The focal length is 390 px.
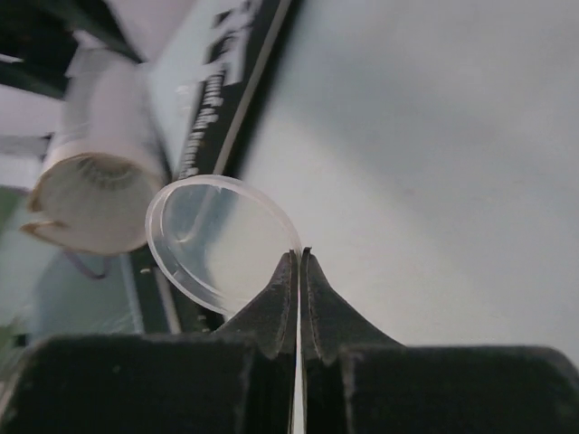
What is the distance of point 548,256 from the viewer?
0.832 ft

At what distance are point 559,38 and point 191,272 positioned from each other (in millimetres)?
312

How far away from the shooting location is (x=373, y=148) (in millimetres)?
371

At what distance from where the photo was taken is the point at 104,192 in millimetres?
228

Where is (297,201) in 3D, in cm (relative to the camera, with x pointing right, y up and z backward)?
(0.8, 1.7, -41.9)

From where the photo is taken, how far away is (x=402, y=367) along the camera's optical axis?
0.03 metres

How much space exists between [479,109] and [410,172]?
74mm

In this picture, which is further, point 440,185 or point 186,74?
point 186,74

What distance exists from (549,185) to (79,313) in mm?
731

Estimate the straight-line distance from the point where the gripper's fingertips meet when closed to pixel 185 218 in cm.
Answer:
5.2

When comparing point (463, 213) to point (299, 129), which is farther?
point (299, 129)

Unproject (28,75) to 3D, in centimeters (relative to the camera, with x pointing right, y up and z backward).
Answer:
(-23.8, 12.9, -36.0)

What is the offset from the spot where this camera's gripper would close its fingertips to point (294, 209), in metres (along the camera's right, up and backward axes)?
(0.002, 0.025, -0.269)

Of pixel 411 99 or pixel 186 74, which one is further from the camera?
pixel 186 74

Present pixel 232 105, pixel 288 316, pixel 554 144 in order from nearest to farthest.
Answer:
pixel 288 316
pixel 554 144
pixel 232 105

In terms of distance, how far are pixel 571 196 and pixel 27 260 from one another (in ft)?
3.14

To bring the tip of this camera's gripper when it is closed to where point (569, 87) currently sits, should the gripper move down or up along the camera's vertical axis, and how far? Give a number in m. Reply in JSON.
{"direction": "up", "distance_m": 0.110}

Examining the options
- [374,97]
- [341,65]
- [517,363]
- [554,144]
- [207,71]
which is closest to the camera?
[517,363]

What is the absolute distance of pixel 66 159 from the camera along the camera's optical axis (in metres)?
0.20

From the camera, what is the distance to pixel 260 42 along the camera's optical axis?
0.49 metres

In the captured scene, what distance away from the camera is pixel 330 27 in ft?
1.48

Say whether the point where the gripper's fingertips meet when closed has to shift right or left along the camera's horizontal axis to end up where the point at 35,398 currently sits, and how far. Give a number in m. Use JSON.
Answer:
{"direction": "left", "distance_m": 0.024}

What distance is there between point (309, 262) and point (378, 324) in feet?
0.71

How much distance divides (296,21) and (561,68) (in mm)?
320

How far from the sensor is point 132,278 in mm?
605

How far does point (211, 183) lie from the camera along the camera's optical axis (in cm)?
14.9

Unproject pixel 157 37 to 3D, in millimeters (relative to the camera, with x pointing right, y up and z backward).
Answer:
(-260, 355, -775)
